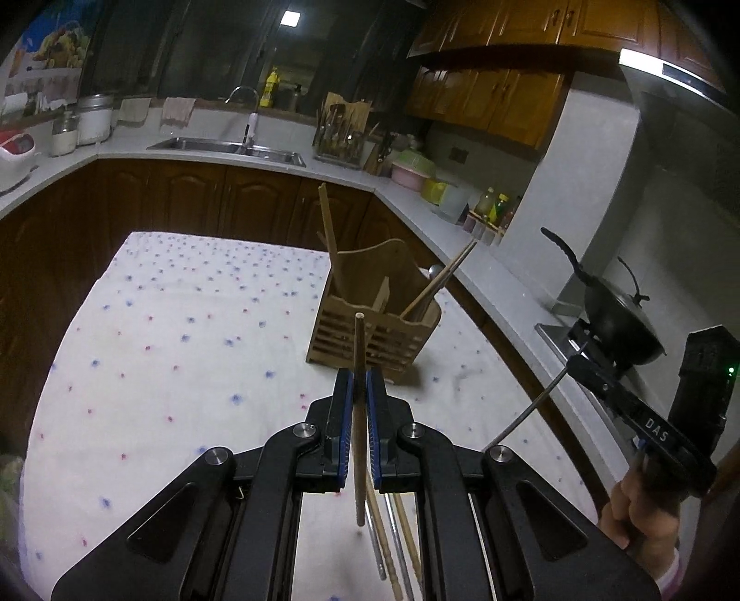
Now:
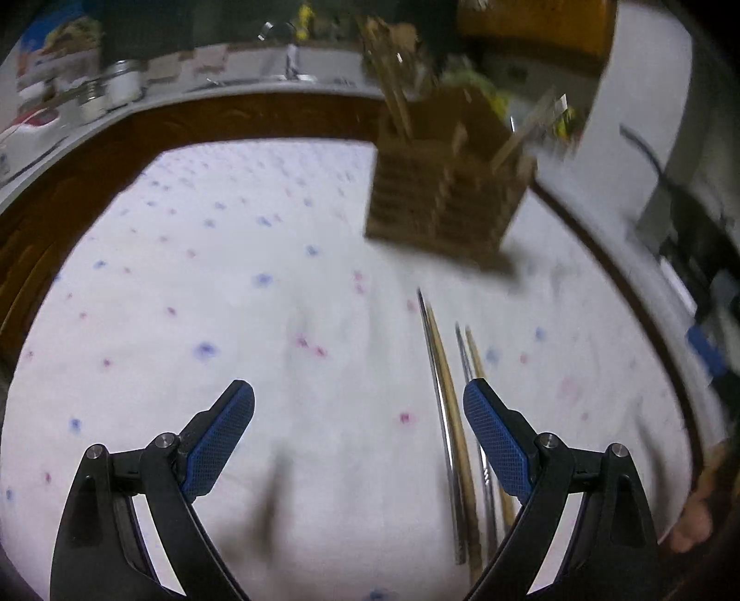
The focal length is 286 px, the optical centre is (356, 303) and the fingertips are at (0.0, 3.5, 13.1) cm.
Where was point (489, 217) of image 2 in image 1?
[400, 352]
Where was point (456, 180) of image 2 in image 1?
[377, 330]
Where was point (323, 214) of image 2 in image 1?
[274, 336]
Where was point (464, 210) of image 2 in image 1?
[382, 347]
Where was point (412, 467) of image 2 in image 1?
[345, 524]
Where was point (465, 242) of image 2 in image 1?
[382, 367]
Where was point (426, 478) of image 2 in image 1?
[354, 529]
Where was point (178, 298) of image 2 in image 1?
[172, 408]
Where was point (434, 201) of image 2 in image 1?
[360, 342]
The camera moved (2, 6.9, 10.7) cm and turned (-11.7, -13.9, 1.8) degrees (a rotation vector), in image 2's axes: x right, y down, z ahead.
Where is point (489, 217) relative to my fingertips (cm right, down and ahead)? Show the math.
In image 1: (400, 352)
Lens distortion: too large to triangulate
Depth: about 24.9 cm
Right of the camera: about 13.0 cm
Down from the camera: about -8.4 cm
From the fingertips = (right, down, depth) - fingertips = (13.0, -8.4, 24.9) - (0.0, 3.5, 13.1) = (13.0, -11.9, 11.8) cm
If I closed now, would that point be between the fingertips? no
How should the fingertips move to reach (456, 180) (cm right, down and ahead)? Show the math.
In image 1: (377, 330)
Lens distortion: too large to triangulate
Depth: about 23.0 cm
Right of the camera: about 9.1 cm
Down from the camera: about -11.1 cm
From the fingertips = (right, down, depth) - fingertips = (9.1, -11.1, 23.0) - (0.0, 3.5, 13.1) = (9.1, -14.6, 9.9) cm
If I closed now, would that point be between the fingertips? no
